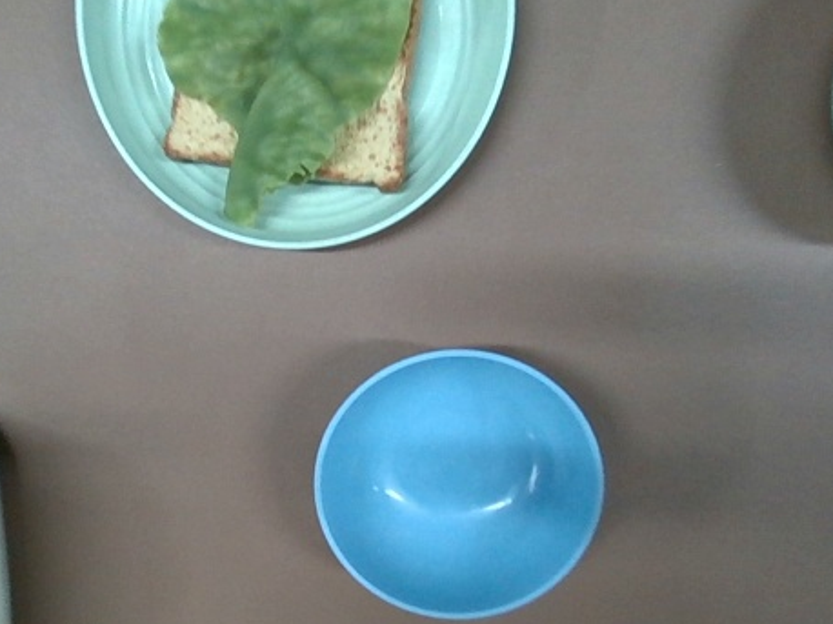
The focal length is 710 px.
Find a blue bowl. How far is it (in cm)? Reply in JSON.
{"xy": [462, 481], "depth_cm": 37.9}
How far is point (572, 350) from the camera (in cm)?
36.6
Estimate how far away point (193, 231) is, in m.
0.368
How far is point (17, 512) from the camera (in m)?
0.420
